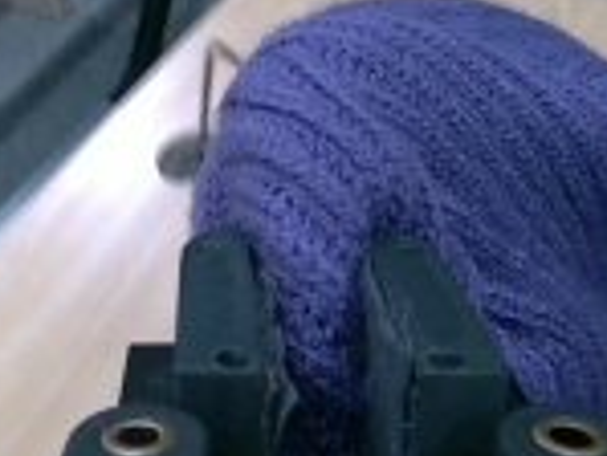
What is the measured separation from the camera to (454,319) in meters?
0.086

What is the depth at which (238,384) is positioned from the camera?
76 mm

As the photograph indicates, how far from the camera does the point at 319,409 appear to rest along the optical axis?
0.095 m

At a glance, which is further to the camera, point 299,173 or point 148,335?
point 148,335

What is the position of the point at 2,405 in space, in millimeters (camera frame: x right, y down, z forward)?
(-175, 103, 495)

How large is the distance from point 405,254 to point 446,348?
0.020 metres

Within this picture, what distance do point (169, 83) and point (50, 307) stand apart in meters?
0.207

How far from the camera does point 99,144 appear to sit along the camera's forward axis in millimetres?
626

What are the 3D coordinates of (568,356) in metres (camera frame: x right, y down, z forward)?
(0.037, 0.018, 0.128)

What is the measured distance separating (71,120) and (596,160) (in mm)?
1503

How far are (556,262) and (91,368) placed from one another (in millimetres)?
408

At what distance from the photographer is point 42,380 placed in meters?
0.501

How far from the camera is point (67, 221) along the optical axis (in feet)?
1.906

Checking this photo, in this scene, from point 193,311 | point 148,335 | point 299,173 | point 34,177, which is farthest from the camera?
point 34,177

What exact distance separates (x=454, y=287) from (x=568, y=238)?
0.176ft

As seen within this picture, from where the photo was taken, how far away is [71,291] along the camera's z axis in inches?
21.34

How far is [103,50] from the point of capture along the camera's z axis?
1668 mm

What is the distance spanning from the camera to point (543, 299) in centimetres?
12.7

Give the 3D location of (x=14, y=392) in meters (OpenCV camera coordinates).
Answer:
(-0.169, 0.096, 0.499)

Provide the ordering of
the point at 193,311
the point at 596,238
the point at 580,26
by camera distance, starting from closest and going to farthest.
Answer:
the point at 193,311 < the point at 596,238 < the point at 580,26

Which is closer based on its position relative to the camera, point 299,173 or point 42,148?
point 299,173

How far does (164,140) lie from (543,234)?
50.6 centimetres

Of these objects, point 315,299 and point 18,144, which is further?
point 18,144
